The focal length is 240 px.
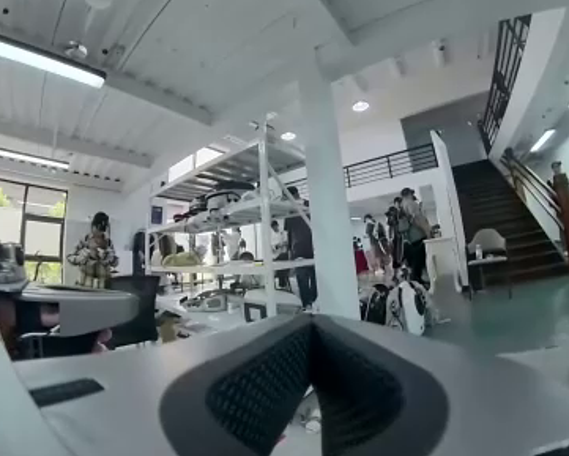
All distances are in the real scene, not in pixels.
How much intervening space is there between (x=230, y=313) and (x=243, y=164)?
3.803 feet

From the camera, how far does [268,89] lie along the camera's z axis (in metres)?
2.02

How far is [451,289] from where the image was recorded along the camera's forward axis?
2.67 m

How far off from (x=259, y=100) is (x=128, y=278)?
196.3 centimetres

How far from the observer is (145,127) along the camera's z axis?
278.0cm

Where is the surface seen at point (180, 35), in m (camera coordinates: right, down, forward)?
(-0.876, -1.468, 1.457)

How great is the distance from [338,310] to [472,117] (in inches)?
260.46

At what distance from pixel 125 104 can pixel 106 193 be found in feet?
10.00

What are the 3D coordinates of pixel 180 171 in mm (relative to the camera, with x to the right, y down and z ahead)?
(-2677, -1384, 5786)

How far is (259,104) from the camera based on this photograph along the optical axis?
7.085 feet

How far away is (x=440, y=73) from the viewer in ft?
16.44

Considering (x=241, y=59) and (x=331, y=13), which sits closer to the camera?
(x=331, y=13)

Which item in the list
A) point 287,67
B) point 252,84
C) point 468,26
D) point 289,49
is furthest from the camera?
point 252,84

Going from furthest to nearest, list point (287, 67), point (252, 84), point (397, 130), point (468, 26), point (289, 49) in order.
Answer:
point (397, 130) > point (252, 84) > point (287, 67) > point (289, 49) > point (468, 26)

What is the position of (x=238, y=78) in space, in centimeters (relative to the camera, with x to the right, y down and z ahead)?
(-47.9, -142.8, 202.2)

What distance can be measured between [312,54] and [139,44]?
1480mm

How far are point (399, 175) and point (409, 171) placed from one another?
32.1 centimetres

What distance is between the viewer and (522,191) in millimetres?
2985

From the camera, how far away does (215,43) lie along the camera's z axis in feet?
5.17

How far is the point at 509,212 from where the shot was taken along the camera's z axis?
3.01m

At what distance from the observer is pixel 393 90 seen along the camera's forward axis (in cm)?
591.5

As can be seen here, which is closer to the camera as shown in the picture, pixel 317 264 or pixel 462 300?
pixel 317 264

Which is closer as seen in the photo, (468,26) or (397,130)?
(468,26)
